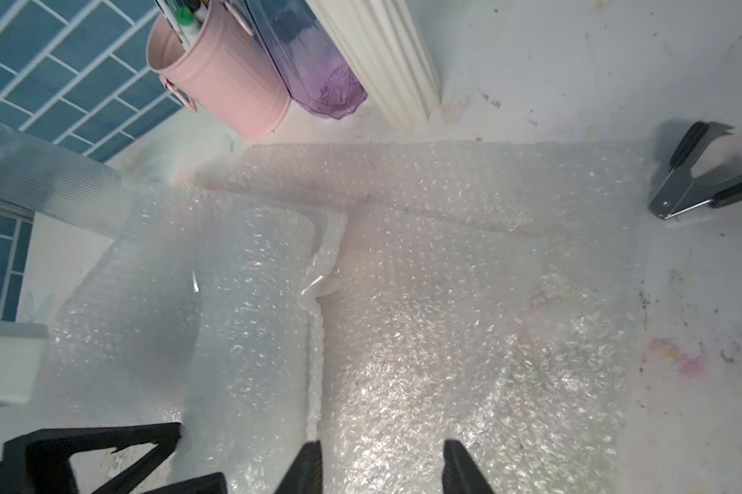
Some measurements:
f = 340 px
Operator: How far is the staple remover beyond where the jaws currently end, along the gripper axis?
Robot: The axial distance from the jaws to the staple remover is 14.4 centimetres.
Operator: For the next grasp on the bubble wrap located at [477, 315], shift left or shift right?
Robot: The lateral correction needed for the bubble wrap located at [477, 315] is to the right.
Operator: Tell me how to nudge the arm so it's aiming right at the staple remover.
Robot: Relative to where the gripper currently aims, the staple remover lies 19.2 centimetres to the right and 3.0 centimetres up.
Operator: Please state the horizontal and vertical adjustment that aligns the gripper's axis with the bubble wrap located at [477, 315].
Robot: Aligning the claw with the bubble wrap located at [477, 315] in gripper coordinates takes 7.7 centimetres to the right and 5.9 centimetres down.
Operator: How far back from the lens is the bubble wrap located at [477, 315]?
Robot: The distance between the lens and the bubble wrap located at [477, 315] is 25.3 centimetres.
